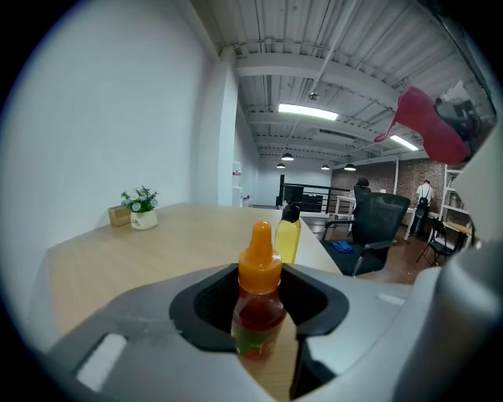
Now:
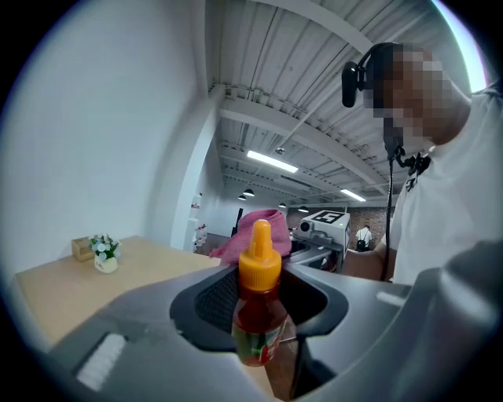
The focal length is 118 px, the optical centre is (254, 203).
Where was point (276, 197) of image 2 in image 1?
[317, 159]
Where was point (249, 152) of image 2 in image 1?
[280, 106]
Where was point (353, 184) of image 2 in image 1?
[402, 130]
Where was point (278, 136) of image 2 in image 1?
[307, 80]
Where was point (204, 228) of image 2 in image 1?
[249, 198]
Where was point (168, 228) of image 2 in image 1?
[213, 193]
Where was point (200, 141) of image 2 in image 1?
[226, 102]
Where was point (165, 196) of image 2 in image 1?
[204, 162]
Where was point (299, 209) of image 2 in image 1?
[345, 168]
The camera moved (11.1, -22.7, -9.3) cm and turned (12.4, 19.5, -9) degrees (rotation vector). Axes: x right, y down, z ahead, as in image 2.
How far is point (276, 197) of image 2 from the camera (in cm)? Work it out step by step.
Same point in image 1: (317, 159)
Lens distortion: too large to triangulate
Depth by eye ≈ 456.6 cm
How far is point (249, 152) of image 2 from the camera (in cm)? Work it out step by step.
Same point in image 1: (280, 106)
Lens distortion: too large to triangulate
Depth by eye ≈ 215.2 cm
